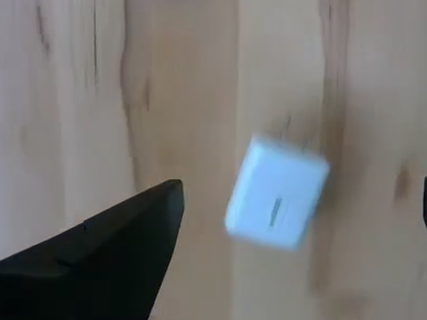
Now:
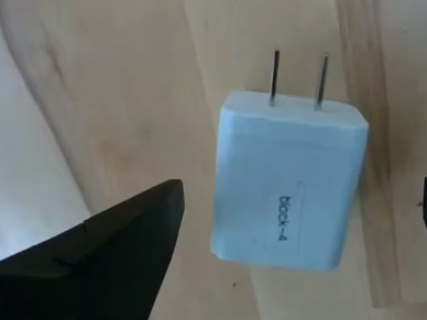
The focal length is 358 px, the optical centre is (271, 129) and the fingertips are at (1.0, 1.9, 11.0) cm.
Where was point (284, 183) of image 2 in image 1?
[278, 193]
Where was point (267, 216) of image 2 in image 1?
[266, 208]
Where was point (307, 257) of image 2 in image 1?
[283, 239]
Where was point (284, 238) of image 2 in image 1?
[272, 225]
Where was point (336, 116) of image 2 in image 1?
[314, 159]
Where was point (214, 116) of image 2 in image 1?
[239, 144]
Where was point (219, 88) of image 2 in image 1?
[246, 128]
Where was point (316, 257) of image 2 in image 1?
[288, 240]
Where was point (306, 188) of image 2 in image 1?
[288, 199]
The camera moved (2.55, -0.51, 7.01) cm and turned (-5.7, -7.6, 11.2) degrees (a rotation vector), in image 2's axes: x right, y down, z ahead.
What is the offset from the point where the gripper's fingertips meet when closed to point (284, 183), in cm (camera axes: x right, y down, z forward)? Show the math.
Same point in image 1: (278, 193)
Lens distortion: small
Corrected for the turn = (278, 193) rotated by (5.7, 7.6, -11.2) degrees = (334, 150)
Disparity in x = 334 - 284 = 50 px
Pixels from centre = 334 - 271 = 63 px
Depth = (focal length · move right - pixels from centre · move ahead) / disparity = (358 · 2.55 - 63 · 7.01) / 50 = (912.9 - 441.63) / 50 = 471.27 / 50 = 9.4 cm
Right of the camera = (x - centre x) · depth / focal length = (284 - 271) · 9.4 / 358 = 0.3 cm
Down from the camera = (y - centre y) · depth / focal length = (183 - 129) · 9.4 / 358 = 1.4 cm
From the fingertips = (right, down, depth) - fingertips = (0.3, 1.4, 9.4) - (1.0, 1.9, 11.0) = (-0.7, -0.5, -1.6) cm
If I closed now, would that point be between the fingertips? yes
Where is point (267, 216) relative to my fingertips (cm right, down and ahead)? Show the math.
Same point in image 1: (266, 208)
Lens distortion: small
Corrected for the turn = (266, 208) rotated by (5.7, 7.6, -11.2) degrees = (325, 167)
Disparity in x = 325 - 267 = 58 px
Pixels from centre = 325 - 271 = 54 px
Depth = (focal length · move right - pixels from centre · move ahead) / disparity = (358 · 2.55 - 54 · 7.01) / 58 = (912.9 - 378.54) / 58 = 534.36 / 58 = 9.2 cm
Right of the camera = (x - centre x) · depth / focal length = (267 - 271) · 9.2 / 358 = -0.1 cm
Down from the camera = (y - centre y) · depth / focal length = (216 - 129) · 9.2 / 358 = 2.2 cm
From the fingertips = (right, down, depth) - fingertips = (-0.1, 2.2, 9.2) - (1.0, 1.9, 11.0) = (-1.1, 0.3, -1.8) cm
If I closed now, would that point be between the fingertips? yes
